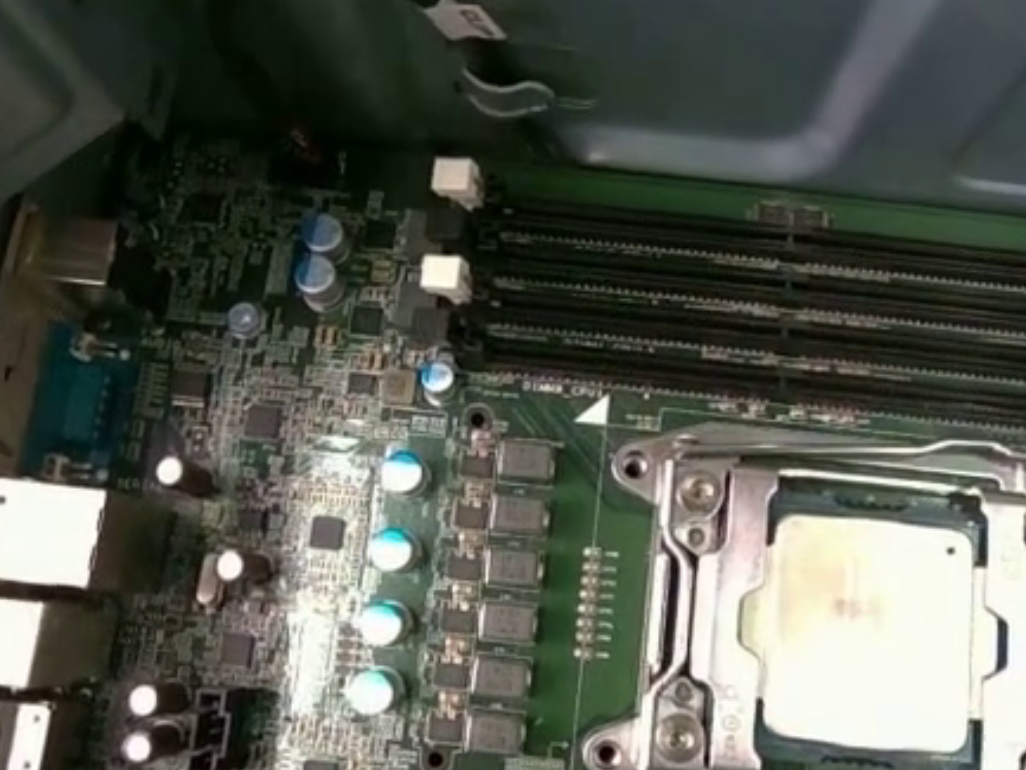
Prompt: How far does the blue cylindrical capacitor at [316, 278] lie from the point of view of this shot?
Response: ~18.6cm

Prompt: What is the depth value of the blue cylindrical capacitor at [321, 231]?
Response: ~18.8cm

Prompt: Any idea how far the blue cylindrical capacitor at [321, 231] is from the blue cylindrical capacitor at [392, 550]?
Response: ~6.6cm

